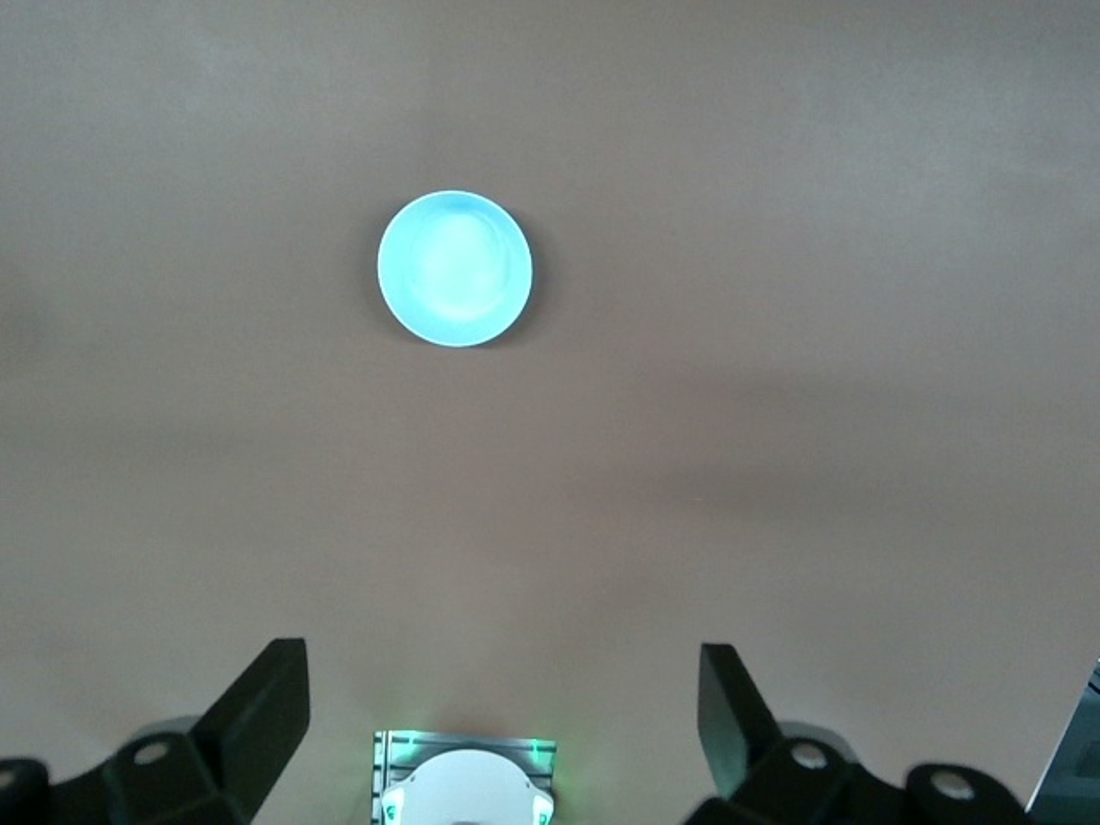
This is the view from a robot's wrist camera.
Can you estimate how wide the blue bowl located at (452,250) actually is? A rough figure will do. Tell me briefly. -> Roughly 5 inches.
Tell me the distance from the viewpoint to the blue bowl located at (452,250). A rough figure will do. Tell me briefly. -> Somewhere near 22 inches.
